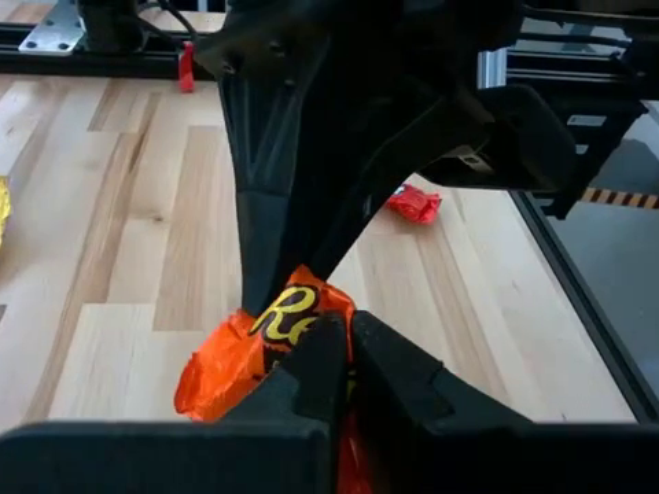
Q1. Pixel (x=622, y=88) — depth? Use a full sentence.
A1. Pixel (x=622, y=88) appears at a camera distance of 0.530 meters.

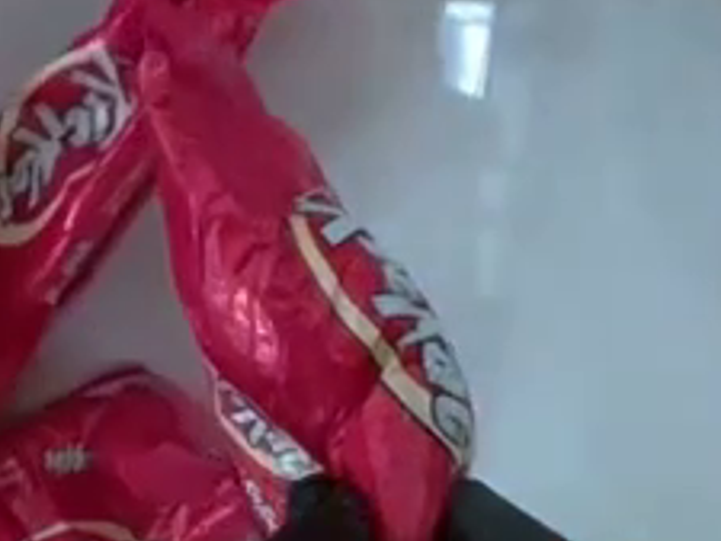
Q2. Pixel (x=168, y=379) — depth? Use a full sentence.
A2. Pixel (x=168, y=379) appears at a camera distance of 0.166 meters.

